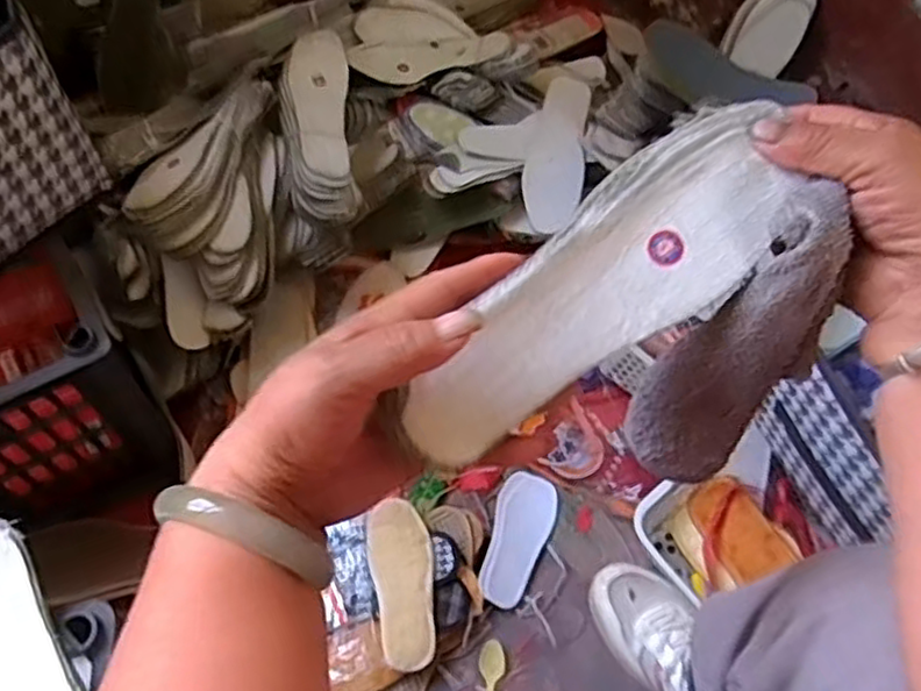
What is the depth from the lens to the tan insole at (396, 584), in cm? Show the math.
Opposite edges: (393, 496), (415, 672)
Actual span across the line of sight ≈ 17.6 cm
Apparent span = √((415 - 393)² + (672 - 496)²) = 177 px
Focal length ≈ 770 px
Depth = focal length · actual span / apparent span = 770 · 17.6 / 177 = 76.6 cm
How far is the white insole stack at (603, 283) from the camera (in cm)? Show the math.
Opposite edges: (415, 444), (779, 105)
Actual span across the line of sight ≈ 22.2 cm
Apparent span = √((779 - 415)² + (444 - 105)²) = 497 px
Depth = focal length · actual span / apparent span = 770 · 22.2 / 497 = 34.4 cm
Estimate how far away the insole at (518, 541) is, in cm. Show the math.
Opposite edges: (535, 474), (502, 609)
Actual span across the line of sight ≈ 14.9 cm
Apparent span = √((535 - 502)² + (609 - 474)²) = 139 px
Depth = focal length · actual span / apparent span = 770 · 14.9 / 139 = 82.5 cm
